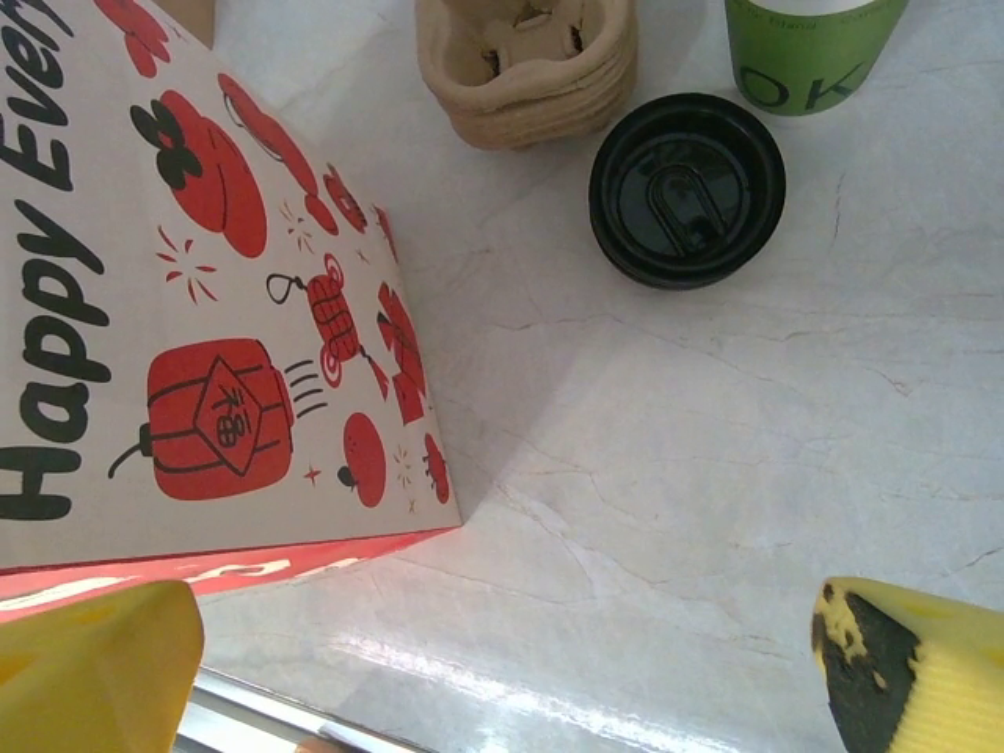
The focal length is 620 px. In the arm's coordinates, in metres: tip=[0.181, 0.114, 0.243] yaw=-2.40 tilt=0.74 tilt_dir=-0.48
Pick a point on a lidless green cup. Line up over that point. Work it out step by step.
Lidless green cup: pixel (813, 55)
Spot straight below the gripper: (643, 548)
Offset right in the image ≈ 0.090 m
Offset up in the image ≈ 0.205 m
Image right, in the arm's axes = (cos(yaw), sin(yaw)) = (cos(-2.40), sin(-2.40)) = (-0.737, -0.675)
Image up, in the arm's axes = (-sin(yaw), cos(yaw)) = (0.675, -0.737)
Move = offset right × image right + offset up × image up = 0.090 × (-0.737, -0.675) + 0.205 × (0.675, -0.737) = (0.072, -0.212) m
Goal = tip + move = (0.181, 0.114) + (0.072, -0.212) = (0.253, -0.098) m
Length of the move = √(0.072² + (-0.212)²) = 0.224 m
Lined up before the move (within 0.02 m)? 0.224 ≥ 0.02, so no
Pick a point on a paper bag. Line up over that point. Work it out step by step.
Paper bag: pixel (189, 314)
Spot straight below the gripper: (643, 548)
Offset right in the image ≈ -0.099 m
Offset up in the image ≈ 0.069 m
Image right, in the arm's axes = (cos(yaw), sin(yaw)) = (cos(-2.40), sin(-2.40)) = (-0.737, -0.675)
Image up, in the arm's axes = (-sin(yaw), cos(yaw)) = (0.675, -0.737)
Move = offset right × image right + offset up × image up = -0.099 × (-0.737, -0.675) + 0.069 × (0.675, -0.737) = (0.120, 0.016) m
Goal = tip + move = (0.181, 0.114) + (0.120, 0.016) = (0.301, 0.130) m
Length of the move = √(0.120² + 0.016²) = 0.121 m
Lined up before the move (within 0.02 m)? 0.121 ≥ 0.02, so no
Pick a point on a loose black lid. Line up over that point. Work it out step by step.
Loose black lid: pixel (687, 189)
Spot straight below the gripper: (643, 548)
Offset right in the image ≈ 0.036 m
Offset up in the image ≈ 0.175 m
Image right, in the arm's axes = (cos(yaw), sin(yaw)) = (cos(-2.40), sin(-2.40)) = (-0.737, -0.675)
Image up, in the arm's axes = (-sin(yaw), cos(yaw)) = (0.675, -0.737)
Move = offset right × image right + offset up × image up = 0.036 × (-0.737, -0.675) + 0.175 × (0.675, -0.737) = (0.092, -0.153) m
Goal = tip + move = (0.181, 0.114) + (0.092, -0.153) = (0.273, -0.039) m
Length of the move = √(0.092² + (-0.153)²) = 0.179 m
Lined up before the move (within 0.02 m)? 0.179 ≥ 0.02, so no
